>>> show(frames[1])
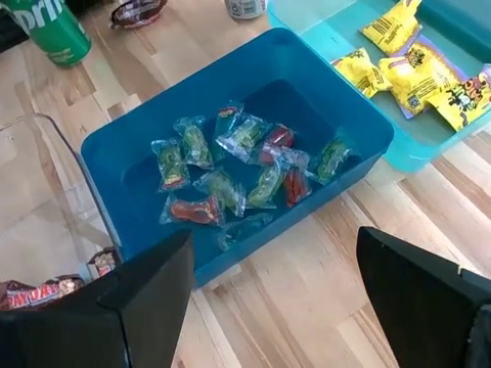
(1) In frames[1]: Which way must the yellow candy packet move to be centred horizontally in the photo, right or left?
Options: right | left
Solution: left
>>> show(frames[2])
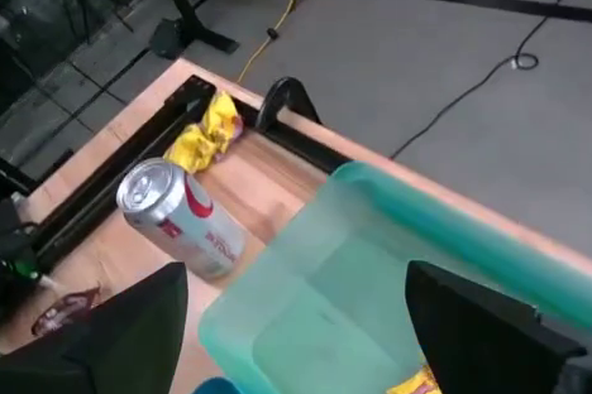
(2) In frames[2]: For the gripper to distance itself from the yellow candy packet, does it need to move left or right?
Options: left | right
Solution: right
